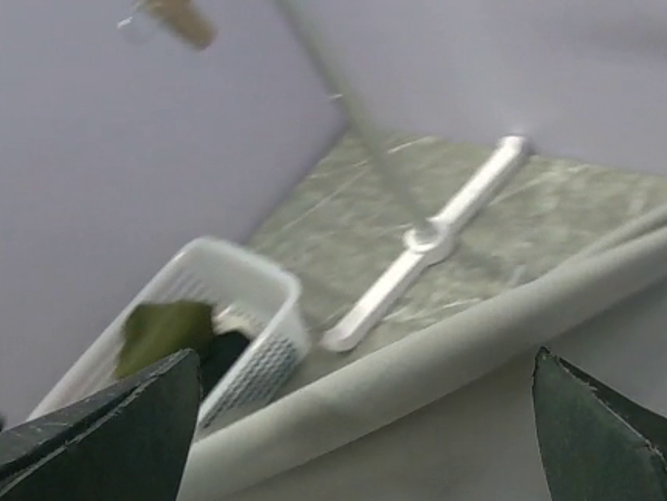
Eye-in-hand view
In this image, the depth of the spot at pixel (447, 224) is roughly 0.762 m.
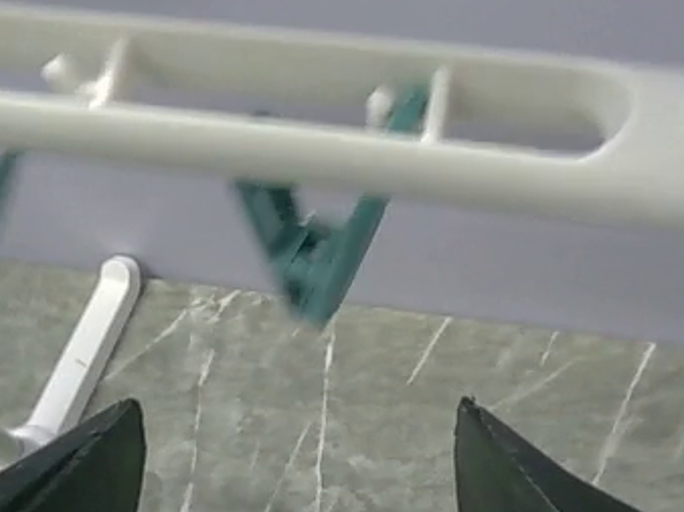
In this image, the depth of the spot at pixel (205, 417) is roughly 0.608 m.
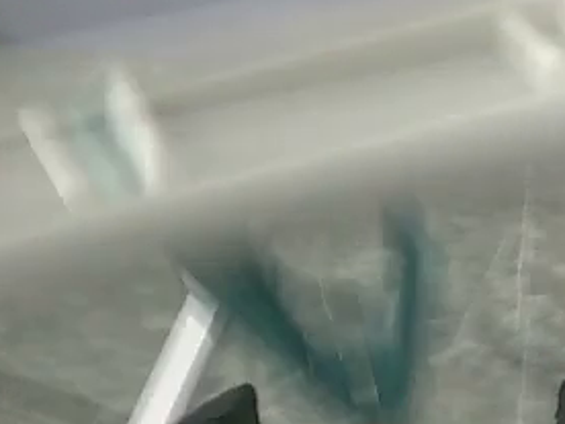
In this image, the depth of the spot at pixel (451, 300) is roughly 0.570 m.
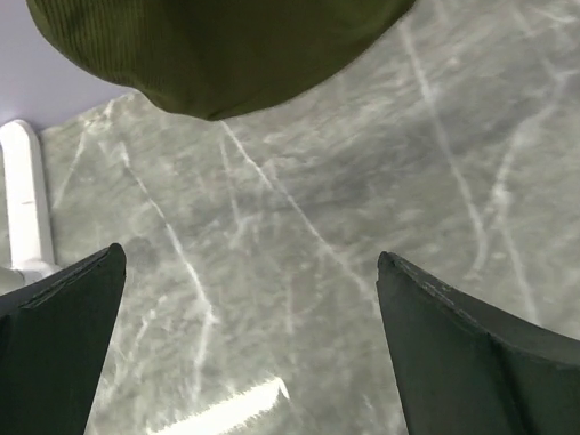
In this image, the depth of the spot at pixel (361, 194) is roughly 0.398 m.
